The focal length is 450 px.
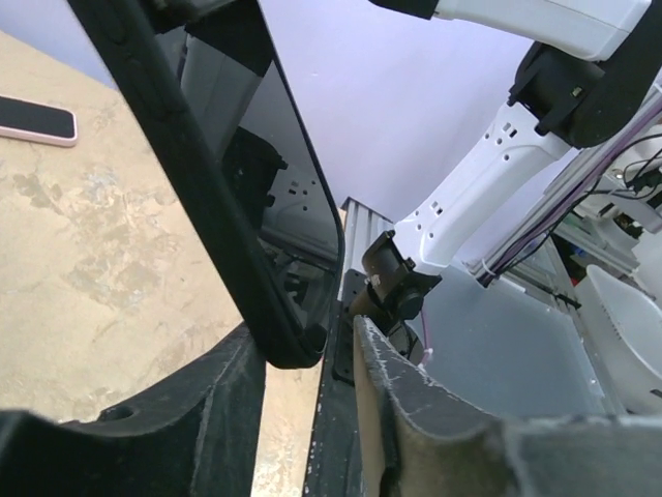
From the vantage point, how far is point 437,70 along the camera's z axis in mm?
681

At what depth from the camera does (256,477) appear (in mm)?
407

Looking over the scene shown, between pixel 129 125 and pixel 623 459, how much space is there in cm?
76.0

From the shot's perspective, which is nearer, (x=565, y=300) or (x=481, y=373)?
(x=481, y=373)

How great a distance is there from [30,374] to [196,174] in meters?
0.386

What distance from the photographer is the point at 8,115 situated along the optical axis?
558mm

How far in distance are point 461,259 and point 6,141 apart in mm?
760

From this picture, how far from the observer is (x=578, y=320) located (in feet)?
3.189

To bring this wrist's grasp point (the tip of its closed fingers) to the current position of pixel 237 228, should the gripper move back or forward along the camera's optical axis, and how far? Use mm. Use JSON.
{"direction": "back", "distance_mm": 50}

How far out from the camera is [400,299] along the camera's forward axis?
0.530 m

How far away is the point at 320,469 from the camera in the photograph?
44.0 cm

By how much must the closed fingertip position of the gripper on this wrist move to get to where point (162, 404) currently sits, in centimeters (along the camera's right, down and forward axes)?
(-2.3, 0.2, -7.0)

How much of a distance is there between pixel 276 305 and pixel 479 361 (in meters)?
0.648

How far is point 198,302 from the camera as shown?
51.3cm

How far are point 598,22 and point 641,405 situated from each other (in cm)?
97.6

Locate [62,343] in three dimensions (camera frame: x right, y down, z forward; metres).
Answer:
(-0.247, 0.087, 0.406)

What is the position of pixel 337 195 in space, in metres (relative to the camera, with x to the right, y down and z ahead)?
(0.013, -0.101, 0.844)

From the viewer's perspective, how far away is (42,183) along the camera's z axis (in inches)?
20.63

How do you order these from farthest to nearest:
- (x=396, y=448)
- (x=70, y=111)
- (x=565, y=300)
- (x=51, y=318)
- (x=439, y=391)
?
(x=565, y=300) > (x=70, y=111) > (x=51, y=318) > (x=439, y=391) > (x=396, y=448)

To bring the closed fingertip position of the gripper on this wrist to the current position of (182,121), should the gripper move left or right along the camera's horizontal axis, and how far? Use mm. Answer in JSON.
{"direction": "left", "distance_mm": 21}

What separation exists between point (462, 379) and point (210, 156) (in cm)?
62.4

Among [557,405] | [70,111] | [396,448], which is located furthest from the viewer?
[557,405]

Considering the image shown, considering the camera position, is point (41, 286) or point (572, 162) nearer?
point (41, 286)

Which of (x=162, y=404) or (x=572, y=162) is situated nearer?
(x=162, y=404)

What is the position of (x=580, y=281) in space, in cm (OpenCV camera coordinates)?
(67.1, 8.8, 118.2)

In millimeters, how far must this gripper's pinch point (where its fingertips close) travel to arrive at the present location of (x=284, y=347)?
33

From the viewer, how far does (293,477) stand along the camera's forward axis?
0.424 m
